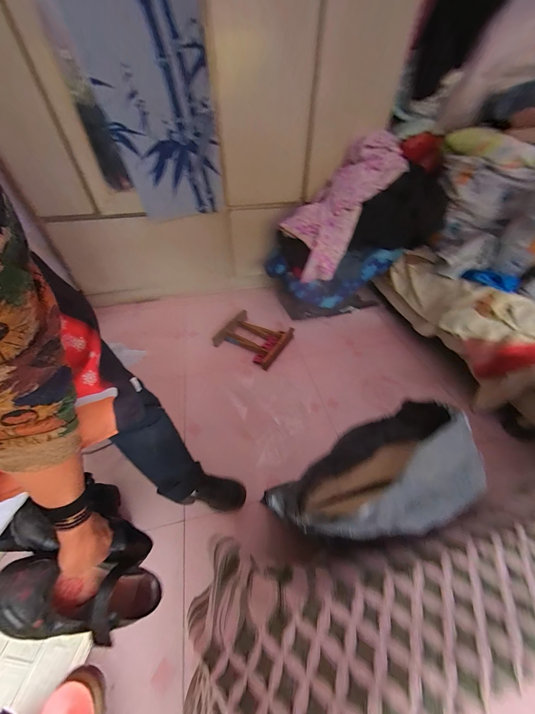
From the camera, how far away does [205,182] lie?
110.0 cm

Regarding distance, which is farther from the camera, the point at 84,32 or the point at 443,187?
the point at 443,187

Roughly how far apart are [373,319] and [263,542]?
126.5 centimetres

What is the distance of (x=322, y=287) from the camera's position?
3.837 feet

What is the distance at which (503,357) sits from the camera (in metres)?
0.907

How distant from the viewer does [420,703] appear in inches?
7.79

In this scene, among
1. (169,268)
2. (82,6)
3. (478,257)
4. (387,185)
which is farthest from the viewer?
(169,268)

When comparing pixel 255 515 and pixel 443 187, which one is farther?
pixel 443 187

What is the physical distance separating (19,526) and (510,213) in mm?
1857

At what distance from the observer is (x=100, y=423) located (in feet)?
1.376

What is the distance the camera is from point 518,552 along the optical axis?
283 millimetres

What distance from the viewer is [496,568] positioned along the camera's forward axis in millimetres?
270

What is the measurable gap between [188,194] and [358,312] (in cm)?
112.5

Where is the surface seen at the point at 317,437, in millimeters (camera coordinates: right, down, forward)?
(195, 313, 923)

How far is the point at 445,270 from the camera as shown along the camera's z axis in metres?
1.098

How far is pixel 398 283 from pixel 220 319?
104.1 centimetres

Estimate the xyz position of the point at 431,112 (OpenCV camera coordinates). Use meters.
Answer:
(0.823, -1.227, 1.181)

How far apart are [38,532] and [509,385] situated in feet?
4.485

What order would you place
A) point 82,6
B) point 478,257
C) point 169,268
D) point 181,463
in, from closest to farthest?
1. point 181,463
2. point 82,6
3. point 478,257
4. point 169,268

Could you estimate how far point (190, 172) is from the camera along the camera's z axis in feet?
3.487

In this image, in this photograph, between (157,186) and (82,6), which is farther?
(157,186)

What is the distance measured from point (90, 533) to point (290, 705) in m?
0.329

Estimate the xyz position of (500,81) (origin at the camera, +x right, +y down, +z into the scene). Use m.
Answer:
(0.919, -1.088, 0.930)
